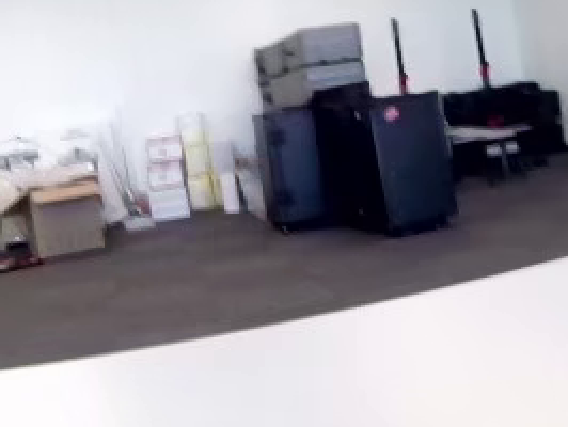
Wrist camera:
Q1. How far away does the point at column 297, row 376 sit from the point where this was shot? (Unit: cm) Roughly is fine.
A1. Maybe 57cm.

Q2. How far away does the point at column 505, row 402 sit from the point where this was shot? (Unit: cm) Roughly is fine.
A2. Maybe 46cm.

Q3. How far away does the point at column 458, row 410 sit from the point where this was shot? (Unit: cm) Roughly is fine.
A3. Maybe 46cm.

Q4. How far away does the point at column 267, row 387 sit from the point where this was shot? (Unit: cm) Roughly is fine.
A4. Maybe 55cm.

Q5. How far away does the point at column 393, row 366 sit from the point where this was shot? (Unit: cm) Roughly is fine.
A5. Maybe 56cm.

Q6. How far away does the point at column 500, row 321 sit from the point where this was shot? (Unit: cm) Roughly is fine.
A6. Maybe 62cm.

